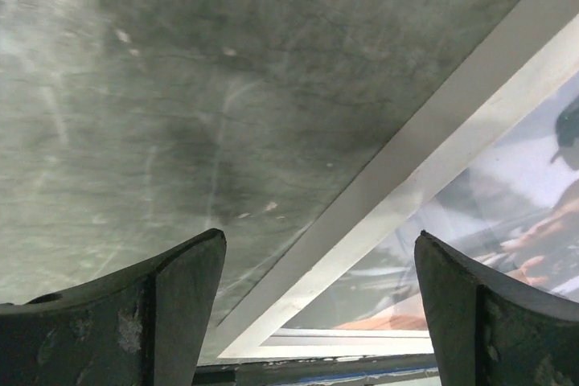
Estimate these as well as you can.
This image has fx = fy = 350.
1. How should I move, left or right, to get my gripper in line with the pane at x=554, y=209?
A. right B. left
A.
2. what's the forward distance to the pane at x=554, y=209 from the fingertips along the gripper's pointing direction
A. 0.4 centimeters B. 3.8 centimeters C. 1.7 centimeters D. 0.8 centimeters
B.
